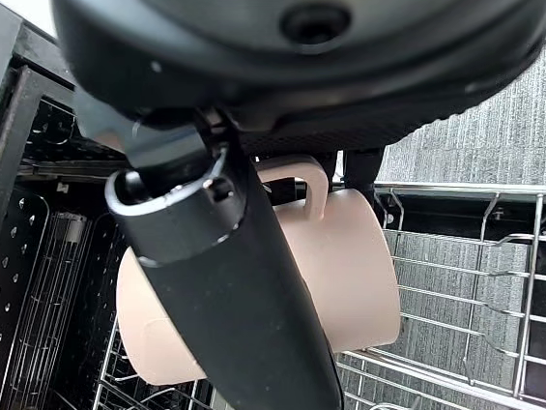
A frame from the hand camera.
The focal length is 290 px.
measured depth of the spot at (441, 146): 24 inches
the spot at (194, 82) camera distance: 2 inches
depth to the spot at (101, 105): 2 inches
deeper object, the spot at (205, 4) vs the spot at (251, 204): The spot at (251, 204)
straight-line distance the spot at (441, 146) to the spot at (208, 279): 27 inches
